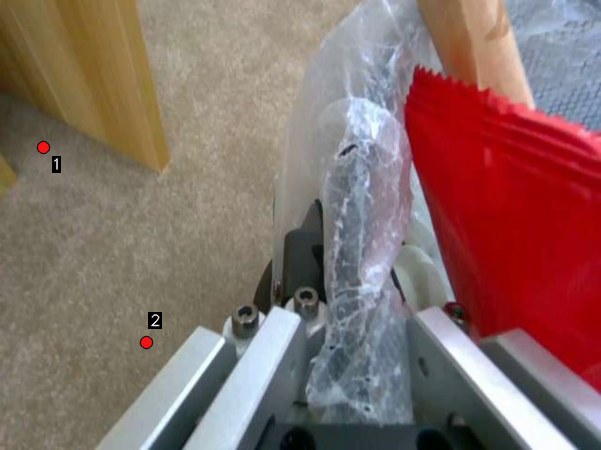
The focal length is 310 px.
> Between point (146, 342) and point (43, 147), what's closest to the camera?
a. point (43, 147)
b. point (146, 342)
b
